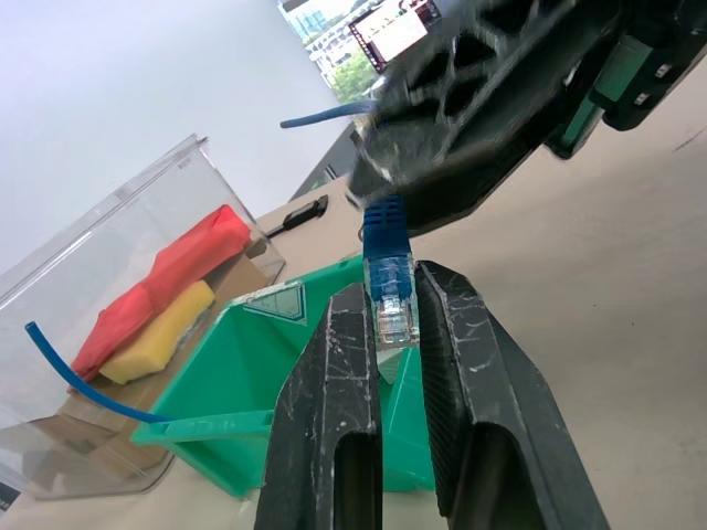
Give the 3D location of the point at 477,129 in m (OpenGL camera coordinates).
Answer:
(0.023, 0.025, -0.080)

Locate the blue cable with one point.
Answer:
[387,237]

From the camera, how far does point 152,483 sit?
0.36 metres

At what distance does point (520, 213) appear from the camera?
1.089 feet

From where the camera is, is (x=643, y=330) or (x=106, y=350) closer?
(x=643, y=330)

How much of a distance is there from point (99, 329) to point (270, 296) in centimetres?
17.5

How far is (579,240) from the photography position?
0.894 ft

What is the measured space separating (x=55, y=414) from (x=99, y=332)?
74 millimetres

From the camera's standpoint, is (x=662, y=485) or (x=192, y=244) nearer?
(x=662, y=485)

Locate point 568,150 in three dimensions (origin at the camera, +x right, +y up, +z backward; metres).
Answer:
(0.060, 0.033, -0.122)

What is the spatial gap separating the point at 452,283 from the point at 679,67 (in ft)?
0.21

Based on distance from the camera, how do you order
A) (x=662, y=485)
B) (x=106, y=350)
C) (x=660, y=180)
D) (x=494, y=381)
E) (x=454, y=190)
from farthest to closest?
1. (x=106, y=350)
2. (x=660, y=180)
3. (x=662, y=485)
4. (x=454, y=190)
5. (x=494, y=381)

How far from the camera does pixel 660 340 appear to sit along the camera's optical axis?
0.628ft

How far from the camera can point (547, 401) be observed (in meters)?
0.06

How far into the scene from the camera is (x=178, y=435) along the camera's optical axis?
24.1 centimetres

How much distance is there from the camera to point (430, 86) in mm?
79

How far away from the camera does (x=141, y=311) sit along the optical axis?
39.5 cm

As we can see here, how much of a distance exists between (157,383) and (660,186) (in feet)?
1.33
